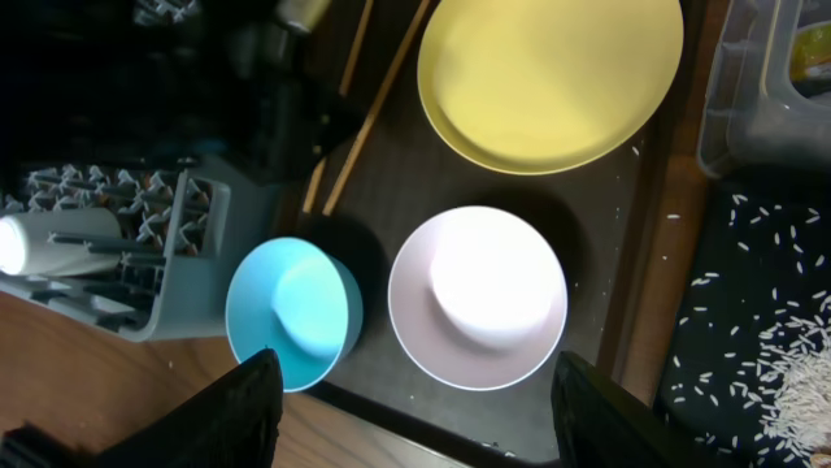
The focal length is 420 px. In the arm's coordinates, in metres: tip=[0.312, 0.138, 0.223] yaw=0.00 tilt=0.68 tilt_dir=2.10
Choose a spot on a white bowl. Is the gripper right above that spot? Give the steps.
White bowl: pixel (479, 298)
Spot straight below the gripper: (530, 324)
Error right in the picture ≈ -0.037 m
Error up in the picture ≈ 0.018 m
Picture right, in the arm's axes = (cos(yaw), sin(yaw)) = (cos(0.00), sin(0.00)) = (1.000, 0.000)
Picture up, in the arm's axes = (-sin(yaw), cos(yaw)) = (0.000, 1.000)
Move = error right · picture right + error up · picture up = -0.037 · (1.000, 0.000) + 0.018 · (0.000, 1.000) = (-0.037, 0.018) m
Target = tip + move = (0.312, 0.138) + (-0.037, 0.018) = (0.275, 0.156) m
Distance to move = √((-0.037)² + 0.018²) = 0.041 m
Lined up (within 0.02 m)? 0.041 ≥ 0.02, so no
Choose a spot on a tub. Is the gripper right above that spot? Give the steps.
Tub: pixel (810, 47)
Spot straight below the gripper: (530, 324)
Error right in the picture ≈ 0.160 m
Error up in the picture ≈ 0.160 m
Picture right, in the arm's axes = (cos(yaw), sin(yaw)) = (cos(0.00), sin(0.00)) = (1.000, 0.000)
Picture up, in the arm's axes = (-sin(yaw), cos(yaw)) = (0.000, 1.000)
Move = error right · picture right + error up · picture up = 0.160 · (1.000, 0.000) + 0.160 · (0.000, 1.000) = (0.160, 0.160) m
Target = tip + move = (0.312, 0.138) + (0.160, 0.160) = (0.472, 0.298) m
Distance to move = √(0.160² + 0.160²) = 0.226 m
Lined up (within 0.02 m)? 0.226 ≥ 0.02, so no
